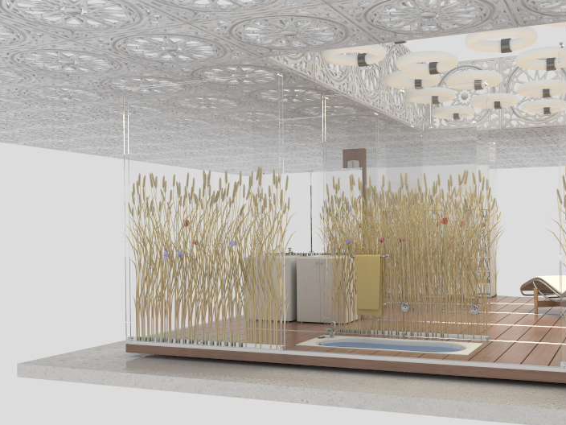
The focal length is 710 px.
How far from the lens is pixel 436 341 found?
6.99 metres

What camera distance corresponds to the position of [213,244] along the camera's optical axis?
7.01 m

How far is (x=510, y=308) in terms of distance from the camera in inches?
389

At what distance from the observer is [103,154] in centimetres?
1533

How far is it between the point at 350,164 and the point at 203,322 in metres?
2.30

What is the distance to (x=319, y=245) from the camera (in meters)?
9.21

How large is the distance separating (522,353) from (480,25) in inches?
113

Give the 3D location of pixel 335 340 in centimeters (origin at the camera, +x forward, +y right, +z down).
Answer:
(738, 55, 134)

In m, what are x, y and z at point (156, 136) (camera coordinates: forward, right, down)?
(7.34, -1.27, -0.76)

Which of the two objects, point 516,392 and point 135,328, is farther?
point 135,328

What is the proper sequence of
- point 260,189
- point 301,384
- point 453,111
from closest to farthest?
point 301,384, point 260,189, point 453,111

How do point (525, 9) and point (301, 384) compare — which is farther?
point (301, 384)

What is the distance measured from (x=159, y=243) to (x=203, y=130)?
48.3 inches

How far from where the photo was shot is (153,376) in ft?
21.2

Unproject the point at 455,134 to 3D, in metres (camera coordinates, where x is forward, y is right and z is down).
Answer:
(7.20, 1.76, -0.80)

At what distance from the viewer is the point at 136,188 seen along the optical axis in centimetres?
744

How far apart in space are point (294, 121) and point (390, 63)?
2054 millimetres

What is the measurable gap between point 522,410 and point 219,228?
10.9 feet

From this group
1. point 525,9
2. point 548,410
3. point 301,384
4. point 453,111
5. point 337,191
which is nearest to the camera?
point 548,410

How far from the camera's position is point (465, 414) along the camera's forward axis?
5188 mm

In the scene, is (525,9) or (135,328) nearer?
(525,9)

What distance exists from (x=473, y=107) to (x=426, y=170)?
30.9 inches

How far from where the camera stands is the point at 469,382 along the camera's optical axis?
19.1ft
